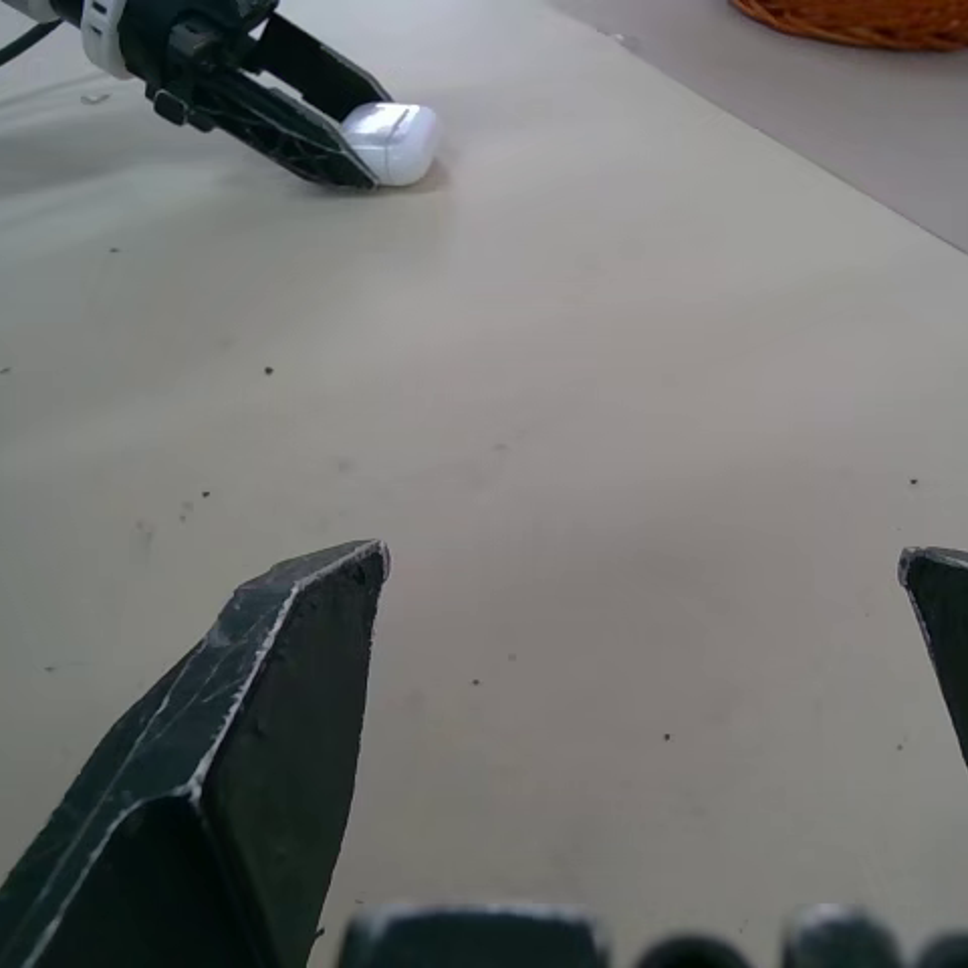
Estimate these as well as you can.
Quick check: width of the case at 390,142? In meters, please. Approx. 0.036m
